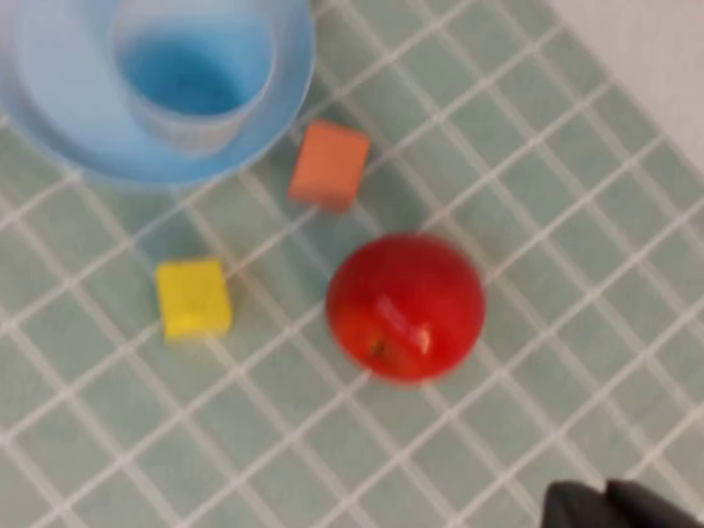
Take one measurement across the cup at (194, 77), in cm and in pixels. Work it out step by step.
True size ~ 8.3 cm
Edges: (122, 77), (272, 77)
Size in pixels = 272 - 122 = 150 px
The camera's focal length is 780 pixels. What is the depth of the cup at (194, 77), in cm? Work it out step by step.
Distance from the camera = focal length * true size / size in pixels = 780 * 8.3 / 150 = 43.2 cm
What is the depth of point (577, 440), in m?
0.469
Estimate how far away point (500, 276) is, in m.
0.479
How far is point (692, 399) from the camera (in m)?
0.483
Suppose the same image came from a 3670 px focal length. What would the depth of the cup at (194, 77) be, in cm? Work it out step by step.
Distance from the camera = focal length * true size / size in pixels = 3670 * 8.3 / 150 = 203.1 cm
